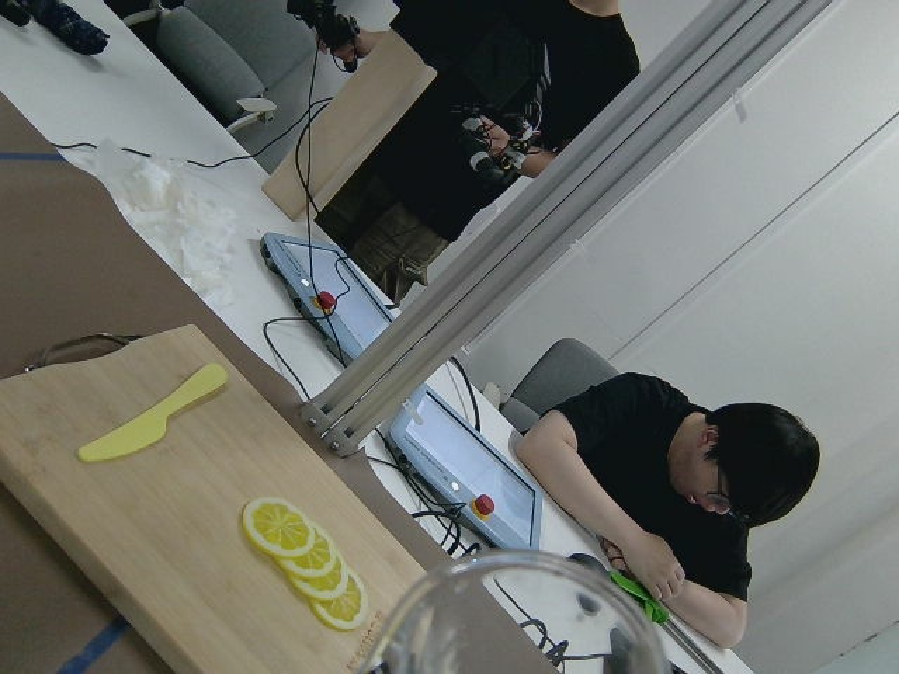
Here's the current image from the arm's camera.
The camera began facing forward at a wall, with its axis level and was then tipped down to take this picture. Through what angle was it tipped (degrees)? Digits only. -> 21
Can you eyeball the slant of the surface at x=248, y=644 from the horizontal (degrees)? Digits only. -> 2
